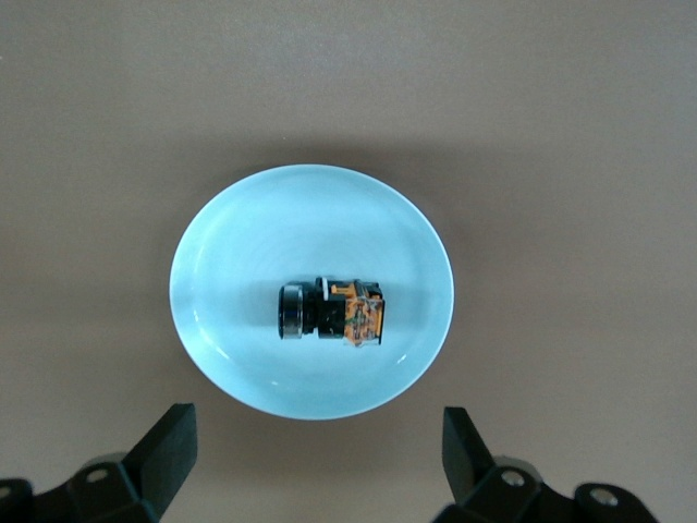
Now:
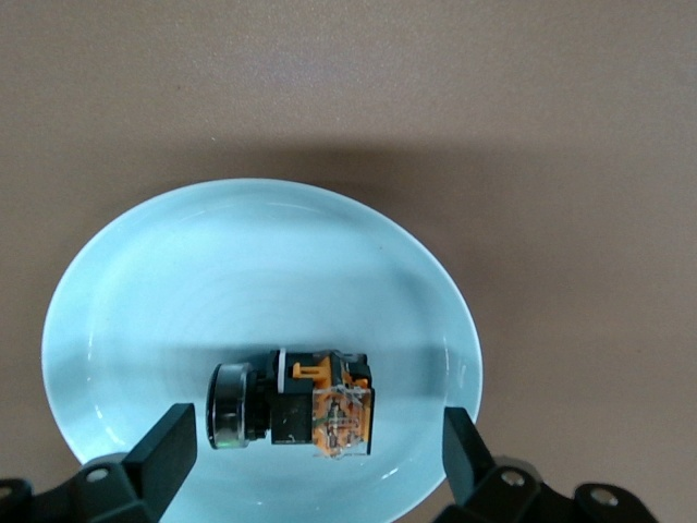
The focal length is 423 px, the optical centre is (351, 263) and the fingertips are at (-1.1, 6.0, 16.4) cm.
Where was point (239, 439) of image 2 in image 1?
[297, 333]
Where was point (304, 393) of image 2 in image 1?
[340, 301]
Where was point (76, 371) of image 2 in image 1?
[186, 289]
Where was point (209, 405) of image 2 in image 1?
[280, 309]
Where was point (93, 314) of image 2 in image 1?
[198, 253]
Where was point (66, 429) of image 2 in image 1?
[179, 328]
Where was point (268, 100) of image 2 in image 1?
[320, 113]
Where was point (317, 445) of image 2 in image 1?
[347, 337]
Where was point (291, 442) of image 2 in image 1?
[330, 335]
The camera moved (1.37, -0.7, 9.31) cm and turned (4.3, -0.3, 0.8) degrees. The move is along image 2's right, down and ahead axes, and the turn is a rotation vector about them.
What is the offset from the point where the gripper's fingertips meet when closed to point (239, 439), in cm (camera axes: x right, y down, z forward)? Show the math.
Match in image 1: (297, 333)
Lens distortion: small
Without the rotation = (297, 333) rotated by (-4.3, 0.3, -0.8) degrees = (300, 367)
Shift in y = 367 - 439 = -72 px
Pixels from centre = 367 - 263 = 104 px
Depth = (focal length * move down - pixels from centre * move ahead) / shift = (423 * (-0.7) - 104 * 9.31) / (-72) = (-296.1 - 968.24) / (-72) = -1264.34 / (-72) = 17.6 cm
Right of the camera = (x - centre x) * depth / focal length = (239 - 351) * 17.6 / 423 = -4.7 cm
Down from the camera = (y - centre y) * depth / focal length = (439 - 263) * 17.6 / 423 = 7.3 cm
Offset = (right, down, depth) - fingertips = (-4.7, 7.3, 17.6) - (-1.1, 6.0, 16.4) = (-3.6, 1.3, 1.2) cm
Between the fingers? maybe
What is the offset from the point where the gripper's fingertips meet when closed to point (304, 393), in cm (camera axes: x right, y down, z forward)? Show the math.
Match in image 1: (340, 301)
Lens distortion: small
Without the rotation = (340, 301) rotated by (-4.3, 0.3, -0.8) degrees = (343, 333)
Shift in y = 333 - 393 = -60 px
Pixels from centre = 333 - 263 = 70 px
Depth = (focal length * move down - pixels from centre * move ahead) / shift = (423 * (-0.7) - 70 * 9.31) / (-60) = (-296.1 - 651.7) / (-60) = -947.8 / (-60) = 15.8 cm
Right of the camera = (x - centre x) * depth / focal length = (304 - 351) * 15.8 / 423 = -1.8 cm
Down from the camera = (y - centre y) * depth / focal length = (393 - 263) * 15.8 / 423 = 4.9 cm
Offset = (right, down, depth) - fingertips = (-1.8, 4.9, 15.8) - (-1.1, 6.0, 16.4) = (-0.7, -1.1, -0.6) cm
Between the fingers? maybe
